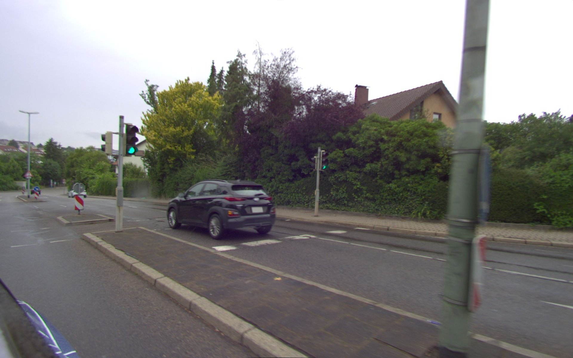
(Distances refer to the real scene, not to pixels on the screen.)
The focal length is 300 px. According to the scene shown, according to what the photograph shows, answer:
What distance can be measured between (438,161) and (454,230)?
3524 millimetres

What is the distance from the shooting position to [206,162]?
2755 centimetres

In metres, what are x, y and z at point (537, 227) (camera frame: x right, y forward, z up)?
(8.18, 9.55, -1.54)

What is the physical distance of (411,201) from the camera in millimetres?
11819

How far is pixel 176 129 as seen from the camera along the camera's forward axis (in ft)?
84.3

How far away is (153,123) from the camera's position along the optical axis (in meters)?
26.6

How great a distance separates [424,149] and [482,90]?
34.3 feet

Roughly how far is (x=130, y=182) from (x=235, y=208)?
112 feet

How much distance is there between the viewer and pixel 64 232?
9.00m

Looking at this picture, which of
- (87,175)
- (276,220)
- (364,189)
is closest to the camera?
(276,220)

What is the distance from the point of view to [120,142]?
26.1 ft

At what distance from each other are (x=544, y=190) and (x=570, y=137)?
159 inches

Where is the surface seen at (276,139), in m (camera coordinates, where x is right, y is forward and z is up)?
(-0.33, 18.25, 2.29)

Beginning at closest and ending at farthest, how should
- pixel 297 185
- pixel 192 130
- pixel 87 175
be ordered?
pixel 297 185 → pixel 192 130 → pixel 87 175

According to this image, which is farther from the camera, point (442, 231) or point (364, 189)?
point (364, 189)

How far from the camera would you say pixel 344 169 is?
46.3 feet

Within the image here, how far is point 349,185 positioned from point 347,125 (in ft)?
10.0

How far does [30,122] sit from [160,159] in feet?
68.7

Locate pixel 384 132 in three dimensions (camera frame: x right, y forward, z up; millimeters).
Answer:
(4537, 13152, 1933)

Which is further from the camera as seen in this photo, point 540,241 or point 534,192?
point 534,192

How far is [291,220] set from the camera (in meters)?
7.38

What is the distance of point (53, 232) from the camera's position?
29.0 feet

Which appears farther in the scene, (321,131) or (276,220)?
(321,131)
